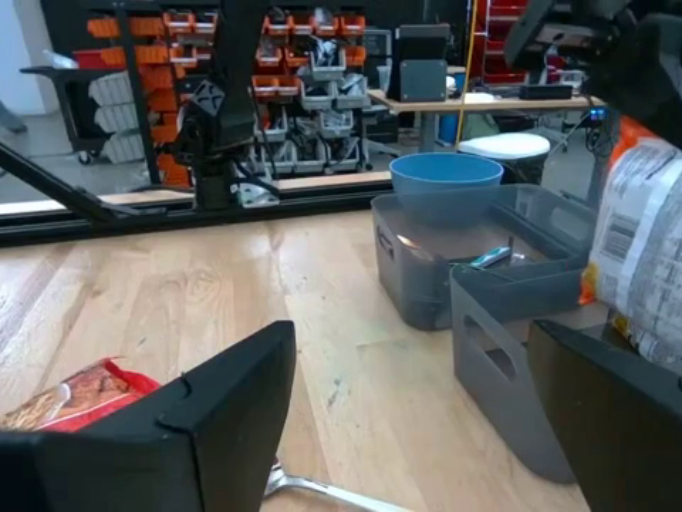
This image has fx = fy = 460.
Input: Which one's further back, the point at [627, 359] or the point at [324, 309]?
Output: the point at [324, 309]
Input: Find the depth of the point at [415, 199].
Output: approximately 487 mm
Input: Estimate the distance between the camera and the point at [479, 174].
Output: approximately 621 mm
